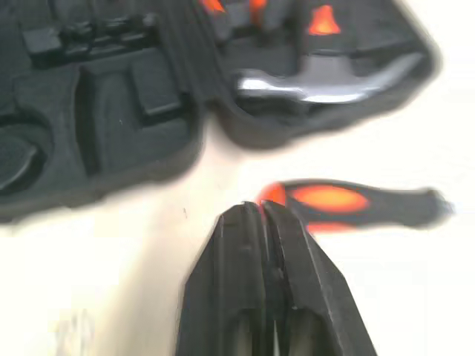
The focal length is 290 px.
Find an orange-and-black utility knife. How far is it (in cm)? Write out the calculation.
Pixel: (329, 205)
Edge pixels: (354, 184), (354, 228)
Span in pixels = 228 - 184 = 44 px
Real span ≈ 2.2 cm
Distance = focal length × real span / span in pixels = 290 × 2.2 / 44 = 14.5 cm
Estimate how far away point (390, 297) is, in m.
0.134
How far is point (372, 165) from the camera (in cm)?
16.0
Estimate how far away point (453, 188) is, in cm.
15.8
